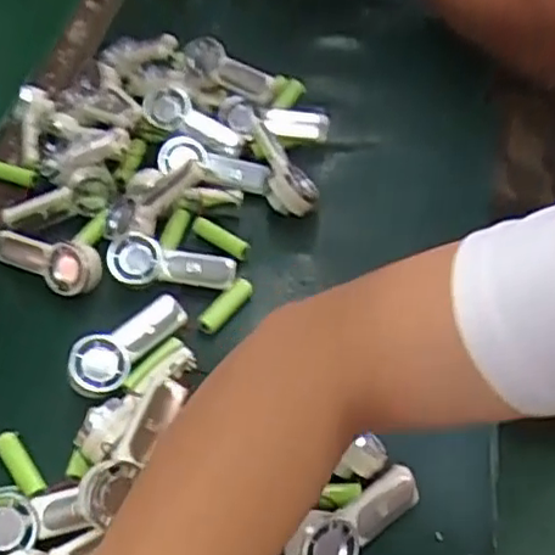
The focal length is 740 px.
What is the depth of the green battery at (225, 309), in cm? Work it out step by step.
Edges: (249, 280), (201, 330)
Actual size ≈ 5.2 cm
Size in the image = √((249 − 201)² + (330 − 280)²) = 69 px
Distance from the camera = focal length × actual size / size in the image = 740 × 5.2 / 69 = 55.8 cm
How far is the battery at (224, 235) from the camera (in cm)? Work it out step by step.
Edges: (192, 222), (246, 253)
Actual size ≈ 5.0 cm
Size in the image = √((246 − 192)² + (253 − 222)²) = 62 px
Distance from the camera = focal length × actual size / size in the image = 740 × 5.0 / 62 = 59.7 cm
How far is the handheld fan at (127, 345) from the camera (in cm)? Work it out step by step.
Edges: (74, 389), (170, 294)
Actual size ≈ 9.5 cm
Size in the image = √((170 − 74)² + (389 − 294)²) = 135 px
Distance from the camera = focal length × actual size / size in the image = 740 × 9.5 / 135 = 52.1 cm
